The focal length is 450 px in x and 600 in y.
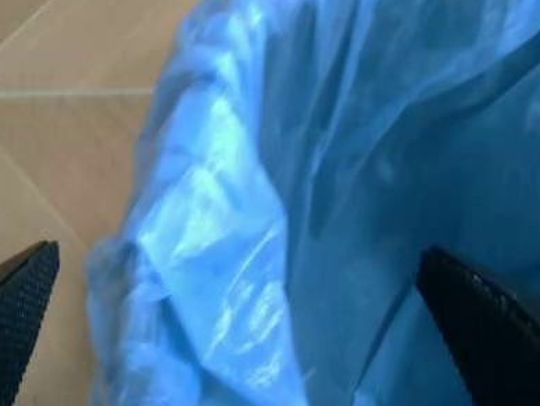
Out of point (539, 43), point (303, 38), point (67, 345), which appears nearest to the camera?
point (303, 38)

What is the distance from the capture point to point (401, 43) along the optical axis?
0.194 metres

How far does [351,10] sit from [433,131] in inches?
2.43

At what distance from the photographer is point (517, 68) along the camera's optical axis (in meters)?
0.207

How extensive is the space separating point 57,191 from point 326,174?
0.878ft

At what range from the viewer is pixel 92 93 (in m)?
0.418

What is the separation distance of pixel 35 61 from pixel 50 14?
0.046 m

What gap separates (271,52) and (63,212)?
279 mm

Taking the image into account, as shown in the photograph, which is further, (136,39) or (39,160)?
(136,39)

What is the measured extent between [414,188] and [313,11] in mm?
91

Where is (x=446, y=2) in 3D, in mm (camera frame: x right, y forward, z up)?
(67, 190, 58)

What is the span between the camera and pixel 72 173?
0.386 meters

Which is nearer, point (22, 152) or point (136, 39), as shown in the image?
point (22, 152)

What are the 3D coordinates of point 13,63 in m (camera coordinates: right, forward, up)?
(-0.249, 0.409, 0.103)

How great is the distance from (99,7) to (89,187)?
15.7cm

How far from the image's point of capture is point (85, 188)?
0.384 metres

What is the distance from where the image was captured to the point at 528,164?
22.1 centimetres

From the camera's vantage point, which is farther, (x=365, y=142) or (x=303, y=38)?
(x=365, y=142)

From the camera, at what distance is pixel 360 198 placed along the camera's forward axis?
0.756 ft

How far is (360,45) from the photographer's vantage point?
188mm

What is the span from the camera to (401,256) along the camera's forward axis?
0.810ft

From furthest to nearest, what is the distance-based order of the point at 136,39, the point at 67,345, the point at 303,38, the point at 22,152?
1. the point at 136,39
2. the point at 22,152
3. the point at 67,345
4. the point at 303,38

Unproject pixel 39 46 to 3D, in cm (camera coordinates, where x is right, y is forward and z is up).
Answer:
(-22.8, 42.2, 11.7)
